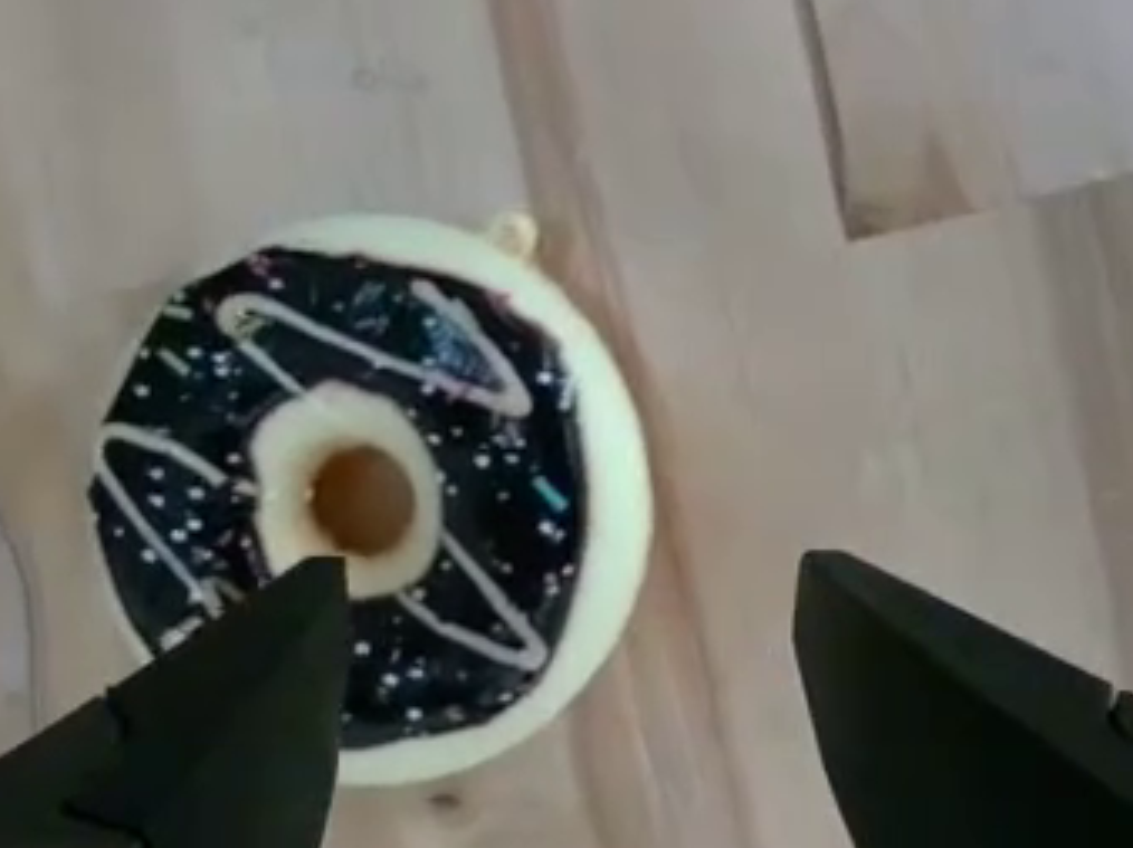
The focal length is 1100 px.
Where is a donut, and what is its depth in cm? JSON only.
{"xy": [370, 417], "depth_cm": 14.7}
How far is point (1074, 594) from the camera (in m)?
0.154
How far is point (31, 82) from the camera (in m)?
0.186
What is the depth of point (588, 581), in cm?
14.2
